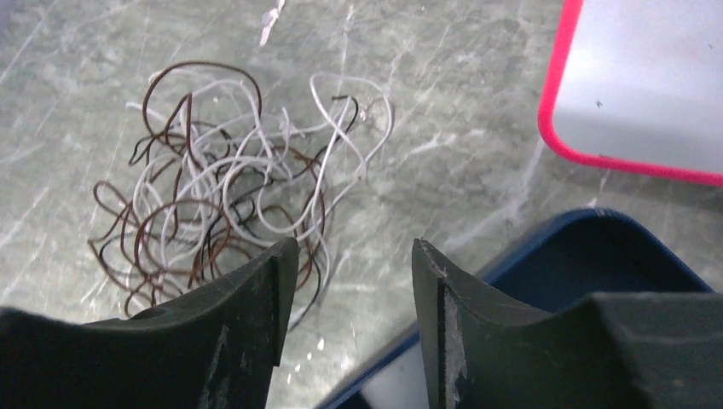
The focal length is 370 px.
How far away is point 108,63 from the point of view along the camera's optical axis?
0.297 m

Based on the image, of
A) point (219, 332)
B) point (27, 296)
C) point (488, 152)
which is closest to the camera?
point (219, 332)

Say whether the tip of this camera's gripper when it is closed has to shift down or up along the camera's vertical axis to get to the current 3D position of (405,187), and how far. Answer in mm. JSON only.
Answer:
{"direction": "up", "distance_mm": 28}

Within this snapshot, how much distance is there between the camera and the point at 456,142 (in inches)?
8.19

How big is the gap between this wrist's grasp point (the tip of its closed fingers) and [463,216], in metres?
0.080

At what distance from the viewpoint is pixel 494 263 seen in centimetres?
19.4

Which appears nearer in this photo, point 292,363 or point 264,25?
point 292,363

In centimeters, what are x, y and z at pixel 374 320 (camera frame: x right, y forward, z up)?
(0.4, 21.3, -6.8)

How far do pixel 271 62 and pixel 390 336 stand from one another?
19.3 cm

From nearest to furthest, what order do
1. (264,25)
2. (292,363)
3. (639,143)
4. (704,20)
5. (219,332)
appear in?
(219,332) < (704,20) < (639,143) < (292,363) < (264,25)

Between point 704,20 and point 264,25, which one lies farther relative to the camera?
point 264,25

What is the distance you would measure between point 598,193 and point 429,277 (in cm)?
13.2

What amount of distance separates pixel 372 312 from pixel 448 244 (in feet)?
0.194

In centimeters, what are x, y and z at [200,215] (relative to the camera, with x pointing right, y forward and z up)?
(-11.4, 25.2, -0.8)

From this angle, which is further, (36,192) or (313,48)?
(36,192)

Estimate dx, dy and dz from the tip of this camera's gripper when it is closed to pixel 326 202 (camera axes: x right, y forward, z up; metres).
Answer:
(-0.020, 0.079, 0.019)

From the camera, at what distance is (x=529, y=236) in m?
0.191

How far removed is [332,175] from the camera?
229mm

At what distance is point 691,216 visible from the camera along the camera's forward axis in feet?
0.564

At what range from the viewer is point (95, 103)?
0.298 m

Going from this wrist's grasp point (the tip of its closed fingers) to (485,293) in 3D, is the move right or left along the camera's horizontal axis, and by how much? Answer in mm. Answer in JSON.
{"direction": "right", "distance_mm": 34}

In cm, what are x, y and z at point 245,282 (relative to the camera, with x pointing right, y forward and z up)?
(-3.2, 9.5, -2.0)

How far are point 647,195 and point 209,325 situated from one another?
0.200 meters

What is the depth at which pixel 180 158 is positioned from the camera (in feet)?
0.868

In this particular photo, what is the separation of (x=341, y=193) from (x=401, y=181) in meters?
0.038

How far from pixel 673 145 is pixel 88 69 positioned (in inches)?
15.68

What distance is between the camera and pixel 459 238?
0.665ft
